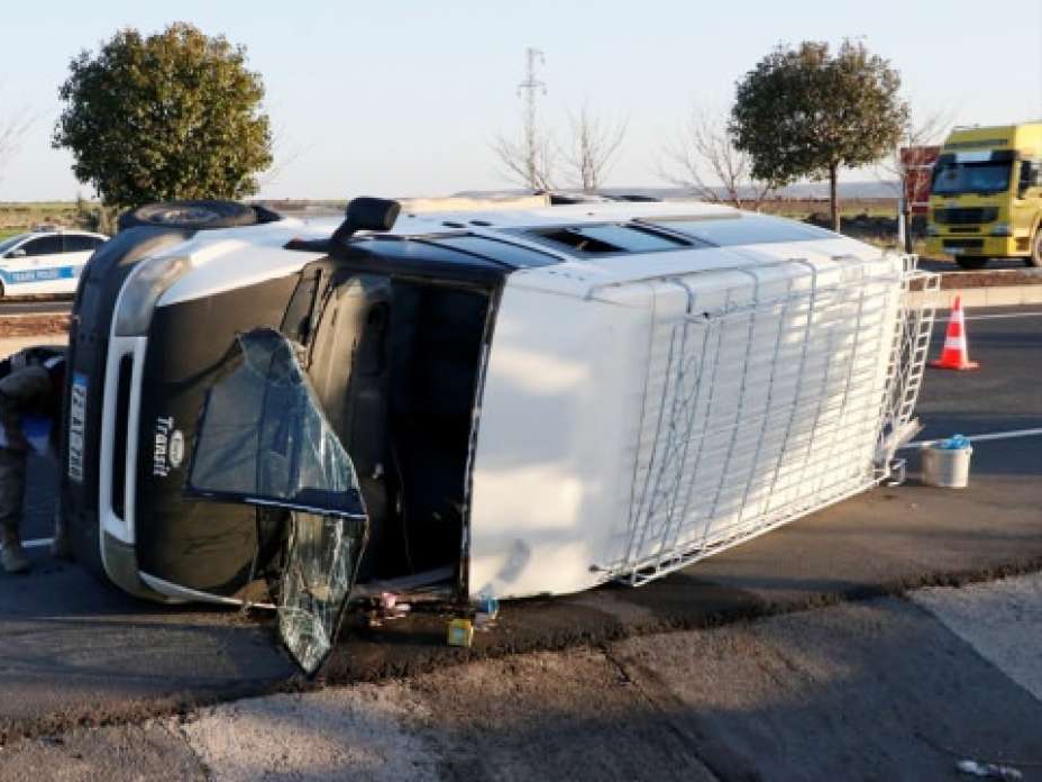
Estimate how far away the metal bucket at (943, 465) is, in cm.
843.8
